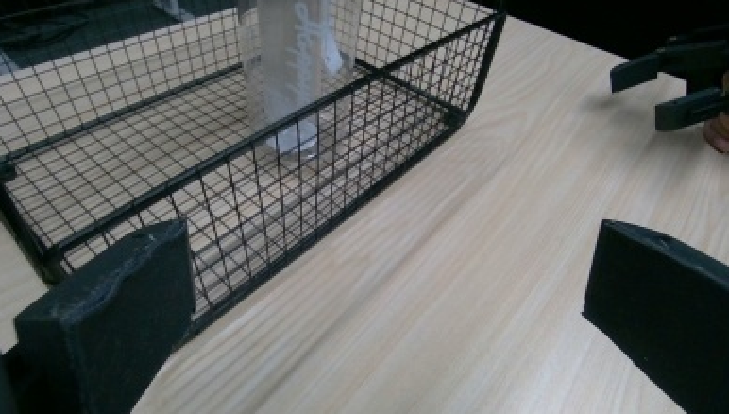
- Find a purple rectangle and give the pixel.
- I can't answer that: there isn't a purple rectangle in the photo.
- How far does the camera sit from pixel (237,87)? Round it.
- About 15 in
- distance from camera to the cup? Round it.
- About 9 in
